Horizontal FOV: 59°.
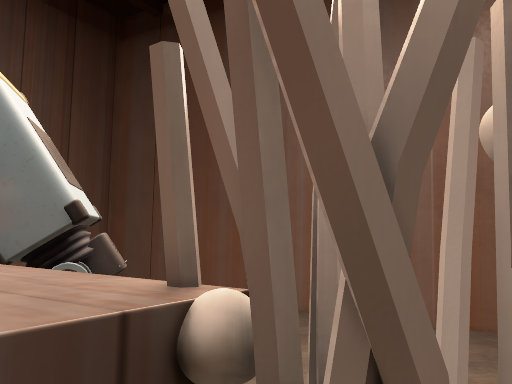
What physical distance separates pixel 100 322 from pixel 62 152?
631.4 cm

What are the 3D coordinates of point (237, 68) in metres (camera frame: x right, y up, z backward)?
(-0.008, 0.053, -0.196)

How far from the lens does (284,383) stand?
0.638 ft

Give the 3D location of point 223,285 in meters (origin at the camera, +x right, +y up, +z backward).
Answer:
(-0.389, -1.120, -5.442)

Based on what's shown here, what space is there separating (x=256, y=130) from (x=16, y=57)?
6.234 m

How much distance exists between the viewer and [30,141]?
42.82 inches

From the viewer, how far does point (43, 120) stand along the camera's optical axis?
18.884 feet

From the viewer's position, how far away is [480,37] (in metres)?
4.160

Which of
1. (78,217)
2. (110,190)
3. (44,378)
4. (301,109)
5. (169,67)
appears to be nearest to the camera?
(301,109)

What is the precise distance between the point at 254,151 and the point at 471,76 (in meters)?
0.291

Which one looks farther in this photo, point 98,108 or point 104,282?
point 98,108

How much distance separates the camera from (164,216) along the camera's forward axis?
30.1cm

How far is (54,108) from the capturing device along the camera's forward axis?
5.892 m

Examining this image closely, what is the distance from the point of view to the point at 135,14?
6.702 metres

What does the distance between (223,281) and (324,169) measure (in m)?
5.426

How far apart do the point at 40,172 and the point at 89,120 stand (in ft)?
18.522

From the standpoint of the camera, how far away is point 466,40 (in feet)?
0.540

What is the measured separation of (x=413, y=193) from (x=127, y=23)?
24.127 feet

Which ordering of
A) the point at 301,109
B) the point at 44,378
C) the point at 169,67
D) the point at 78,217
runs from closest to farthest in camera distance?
1. the point at 301,109
2. the point at 44,378
3. the point at 169,67
4. the point at 78,217

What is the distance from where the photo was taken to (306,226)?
492.8 centimetres

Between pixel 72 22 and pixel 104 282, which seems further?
pixel 72 22

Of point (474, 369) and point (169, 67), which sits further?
point (474, 369)

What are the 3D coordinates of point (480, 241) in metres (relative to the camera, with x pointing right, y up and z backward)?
(1.984, -0.437, -4.015)
